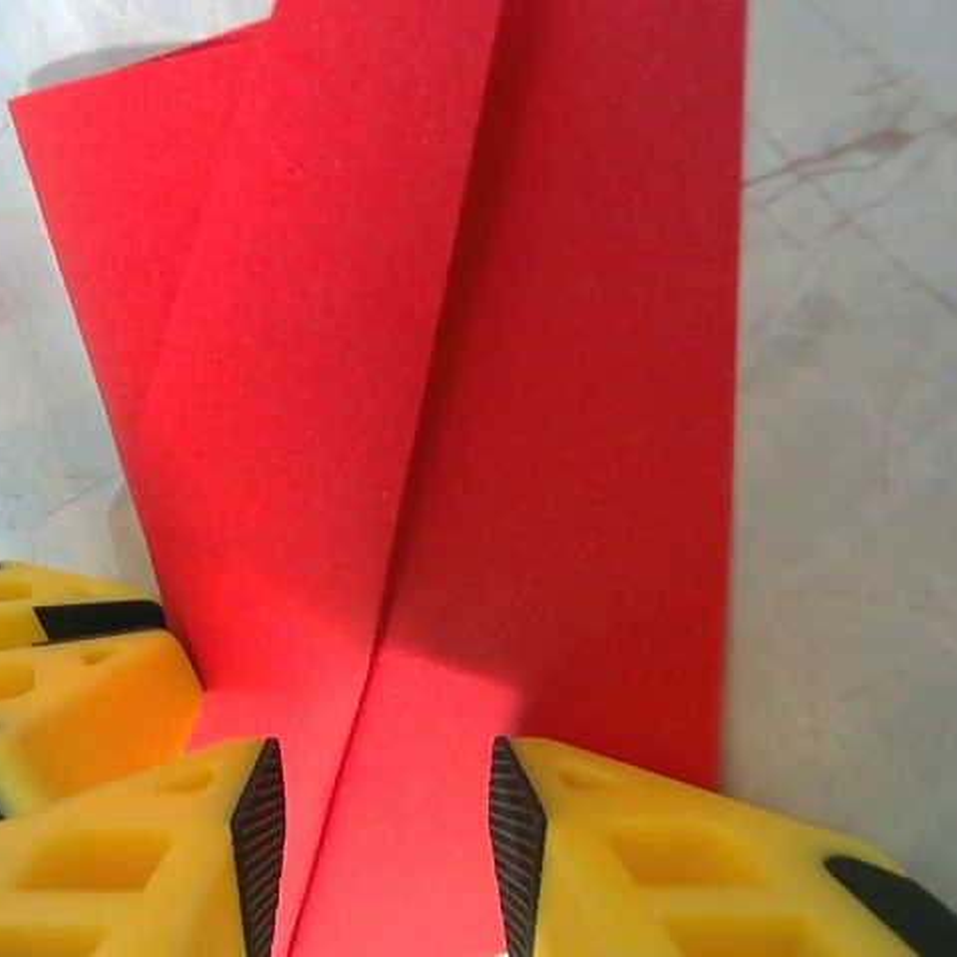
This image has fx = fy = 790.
To land the fingertips on the red sheet located at 397,587, translate the gripper 0.1 cm right, 1.8 cm up and 1.4 cm forward.
